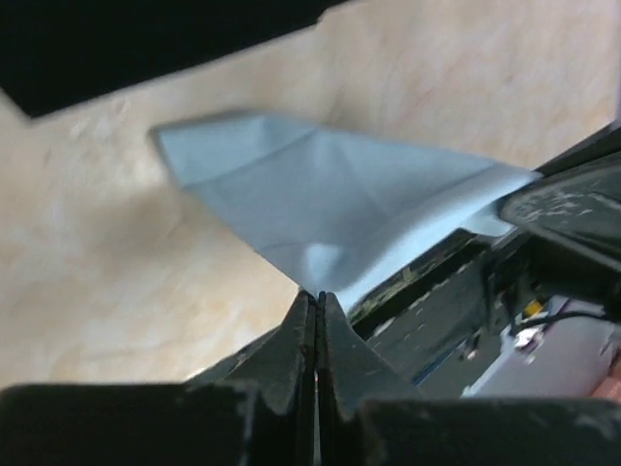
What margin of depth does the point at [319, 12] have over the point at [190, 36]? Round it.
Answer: 1 in
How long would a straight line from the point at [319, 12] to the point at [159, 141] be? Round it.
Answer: 3 in
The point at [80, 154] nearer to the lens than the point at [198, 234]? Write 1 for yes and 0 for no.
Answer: 1
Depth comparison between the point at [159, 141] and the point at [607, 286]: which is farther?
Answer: the point at [607, 286]
